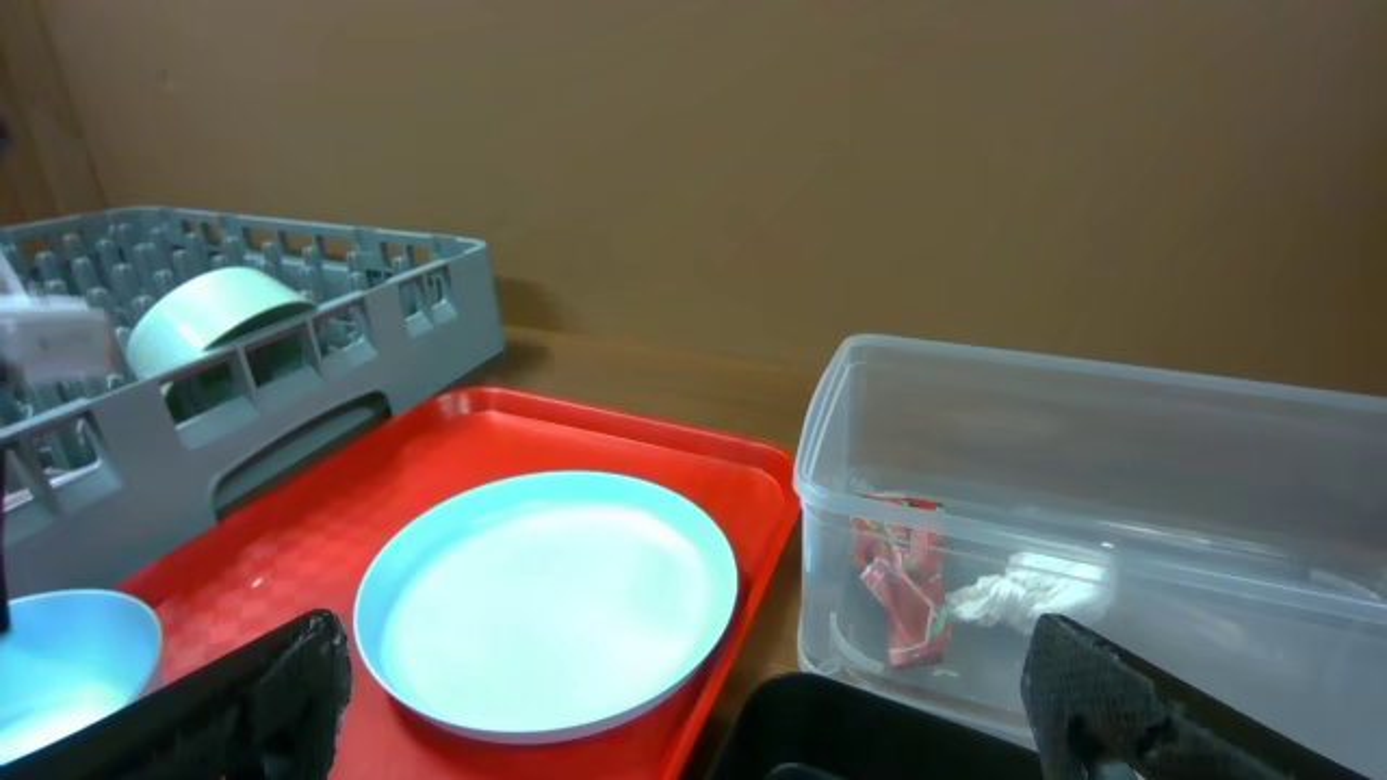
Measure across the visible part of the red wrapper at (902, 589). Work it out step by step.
True size ~ 2.8 cm
Edges: (873, 593), (944, 585)
Apparent size = sqrt((944 - 873)**2 + (593 - 585)**2) = 71 px
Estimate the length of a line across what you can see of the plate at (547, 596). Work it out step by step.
True size ~ 17.8 cm
Edges: (356, 607), (733, 607)
Apparent size = 733 - 356 = 377 px
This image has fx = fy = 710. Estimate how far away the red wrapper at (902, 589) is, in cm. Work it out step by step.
Distance from the camera = focal length * true size / apparent size = 710 * 2.8 / 71 = 28.0 cm
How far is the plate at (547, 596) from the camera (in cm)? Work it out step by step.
Distance from the camera = focal length * true size / apparent size = 710 * 17.8 / 377 = 33.5 cm
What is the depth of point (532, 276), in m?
0.70
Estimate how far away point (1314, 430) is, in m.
0.35
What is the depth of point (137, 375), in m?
0.42
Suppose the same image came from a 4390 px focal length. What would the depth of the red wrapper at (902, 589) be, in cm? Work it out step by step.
Distance from the camera = focal length * true size / apparent size = 4390 * 2.8 / 71 = 173.1 cm
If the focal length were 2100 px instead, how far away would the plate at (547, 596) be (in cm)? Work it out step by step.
Distance from the camera = focal length * true size / apparent size = 2100 * 17.8 / 377 = 99.2 cm
